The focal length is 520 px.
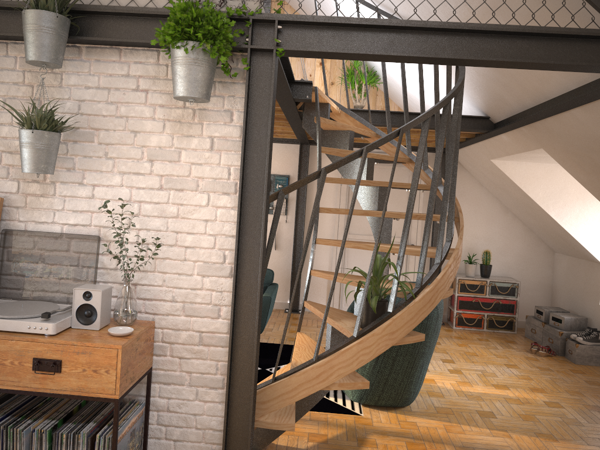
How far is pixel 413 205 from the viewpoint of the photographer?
2987mm

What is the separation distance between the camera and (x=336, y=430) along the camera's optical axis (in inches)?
145

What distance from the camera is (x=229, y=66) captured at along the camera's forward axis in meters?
2.63

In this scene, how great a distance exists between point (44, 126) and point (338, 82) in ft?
17.4

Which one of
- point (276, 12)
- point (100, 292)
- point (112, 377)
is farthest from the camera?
point (276, 12)

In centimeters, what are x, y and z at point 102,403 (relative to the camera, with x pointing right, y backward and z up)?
(-97, -256, -99)

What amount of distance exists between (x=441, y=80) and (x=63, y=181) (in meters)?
3.70

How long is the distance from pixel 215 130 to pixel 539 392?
394cm

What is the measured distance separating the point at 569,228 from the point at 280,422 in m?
4.57

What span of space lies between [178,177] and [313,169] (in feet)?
15.7

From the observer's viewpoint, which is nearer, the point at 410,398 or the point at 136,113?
the point at 136,113

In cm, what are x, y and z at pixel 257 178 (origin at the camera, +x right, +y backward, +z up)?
(-21, -259, 12)

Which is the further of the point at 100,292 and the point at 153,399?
the point at 153,399

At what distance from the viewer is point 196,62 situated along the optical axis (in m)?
2.37

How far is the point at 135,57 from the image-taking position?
8.71 feet

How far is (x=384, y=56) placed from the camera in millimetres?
2520

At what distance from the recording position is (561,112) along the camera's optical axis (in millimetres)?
3662

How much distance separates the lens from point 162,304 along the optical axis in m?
2.67

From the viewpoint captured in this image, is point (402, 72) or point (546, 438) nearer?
point (546, 438)

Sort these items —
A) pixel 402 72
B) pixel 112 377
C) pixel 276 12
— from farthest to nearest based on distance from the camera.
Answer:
pixel 402 72 → pixel 276 12 → pixel 112 377

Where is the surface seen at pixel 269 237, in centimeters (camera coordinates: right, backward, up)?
(-16, -281, -19)

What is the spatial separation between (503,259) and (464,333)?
1240 millimetres

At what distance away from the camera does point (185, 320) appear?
2661 mm
